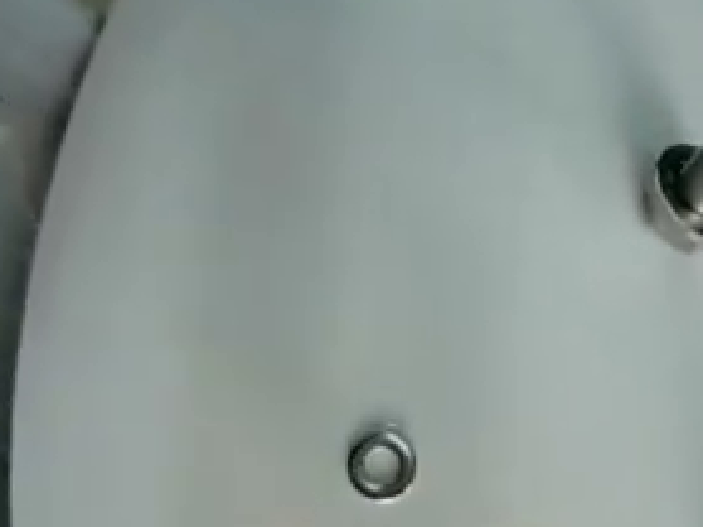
the small silver washer near <381, 462> measured width (inches) = 0.7
depth at the small silver washer near <381, 462> (inches) = 5.8
